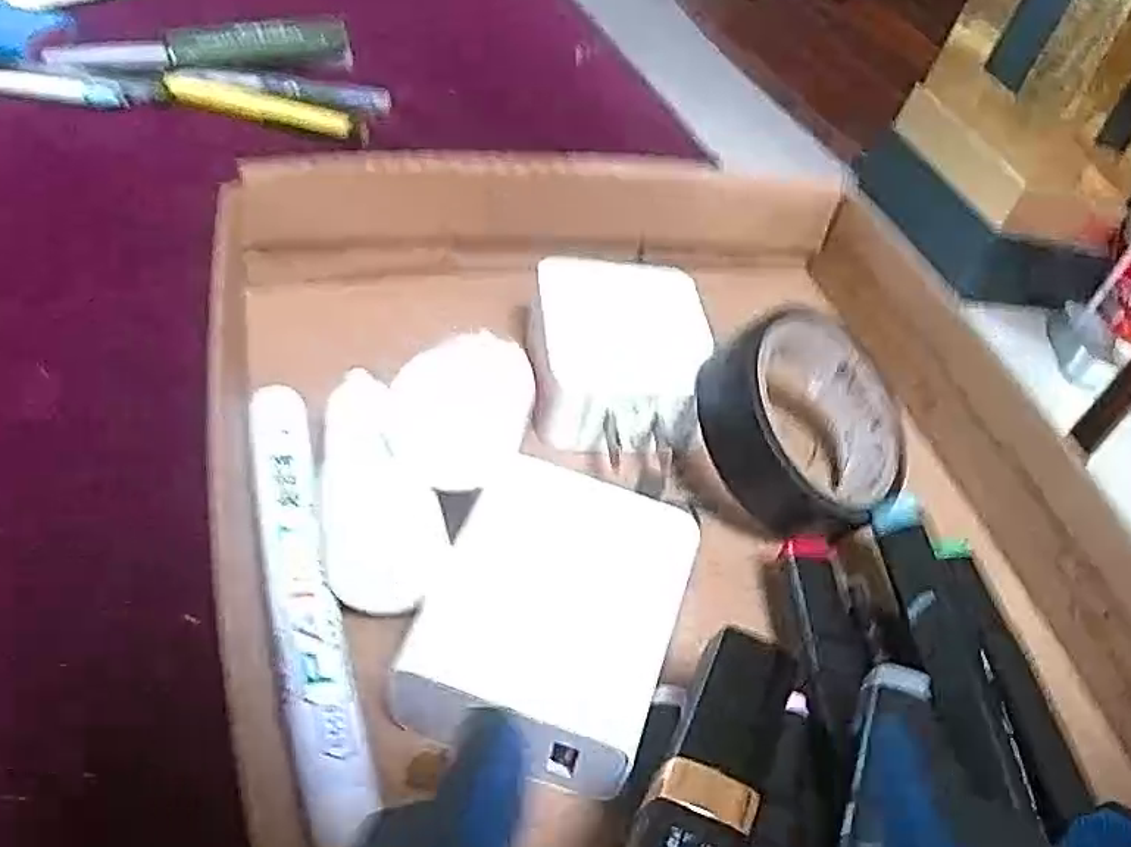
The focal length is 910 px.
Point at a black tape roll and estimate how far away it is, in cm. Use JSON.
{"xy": [803, 358], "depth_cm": 23.9}
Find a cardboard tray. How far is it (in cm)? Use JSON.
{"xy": [339, 265], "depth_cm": 24.4}
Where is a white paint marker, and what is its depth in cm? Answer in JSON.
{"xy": [339, 783], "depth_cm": 14.6}
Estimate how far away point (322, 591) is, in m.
0.17
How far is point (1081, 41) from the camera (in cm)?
163.5
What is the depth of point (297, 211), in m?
0.23
